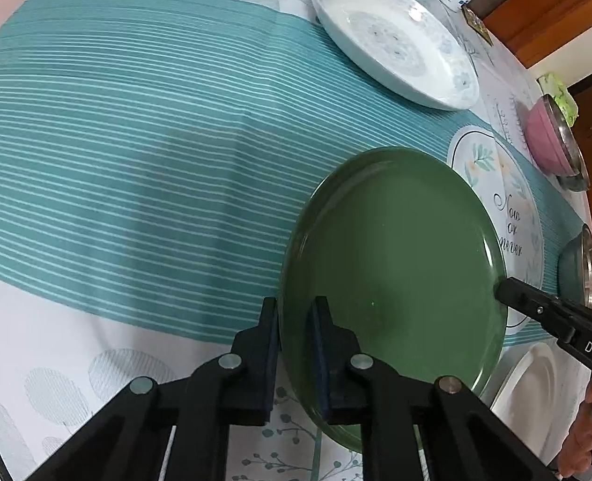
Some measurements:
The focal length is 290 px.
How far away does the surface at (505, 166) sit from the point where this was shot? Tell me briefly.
The camera sees the surface at (505, 166) at a depth of 24.2 cm.
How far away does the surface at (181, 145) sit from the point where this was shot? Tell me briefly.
The camera sees the surface at (181, 145) at a depth of 12.7 cm.
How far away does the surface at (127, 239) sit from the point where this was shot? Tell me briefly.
The camera sees the surface at (127, 239) at a depth of 11.1 cm.
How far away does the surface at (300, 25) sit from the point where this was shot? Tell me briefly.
The camera sees the surface at (300, 25) at a depth of 17.4 cm.
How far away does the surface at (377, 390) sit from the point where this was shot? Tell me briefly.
The camera sees the surface at (377, 390) at a depth of 6.6 cm.
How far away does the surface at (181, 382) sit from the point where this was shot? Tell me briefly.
The camera sees the surface at (181, 382) at a depth of 7.2 cm.
